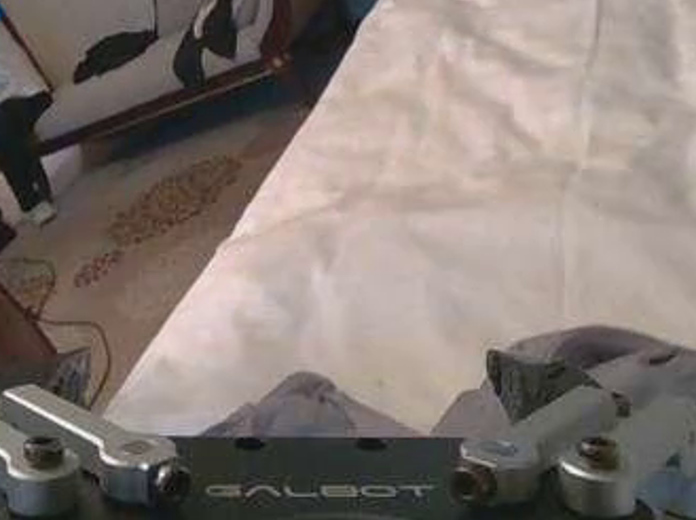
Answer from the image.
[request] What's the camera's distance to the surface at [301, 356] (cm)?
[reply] 68 centimetres
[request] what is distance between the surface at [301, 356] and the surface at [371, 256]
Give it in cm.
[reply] 11 centimetres
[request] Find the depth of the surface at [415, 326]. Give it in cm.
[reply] 64 centimetres
